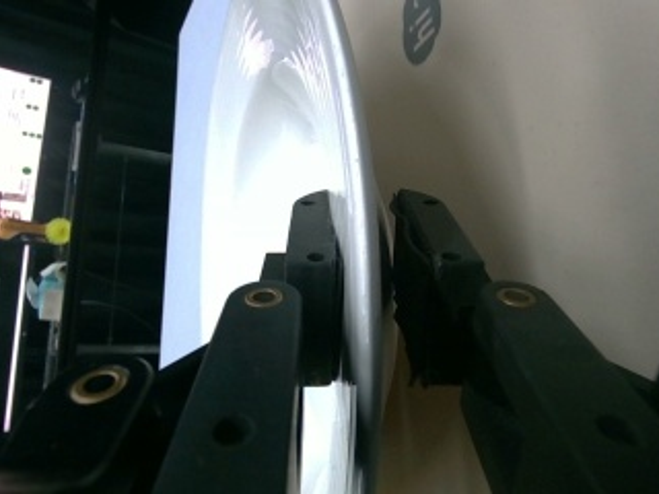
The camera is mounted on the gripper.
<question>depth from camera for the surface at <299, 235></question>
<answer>around 9.6 cm</answer>
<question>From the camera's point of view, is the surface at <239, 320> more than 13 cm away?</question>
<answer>no</answer>
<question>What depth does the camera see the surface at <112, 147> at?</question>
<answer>around 166.7 cm</answer>
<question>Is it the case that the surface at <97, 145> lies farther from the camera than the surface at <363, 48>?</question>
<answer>yes</answer>
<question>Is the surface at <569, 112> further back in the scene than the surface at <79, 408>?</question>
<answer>yes</answer>
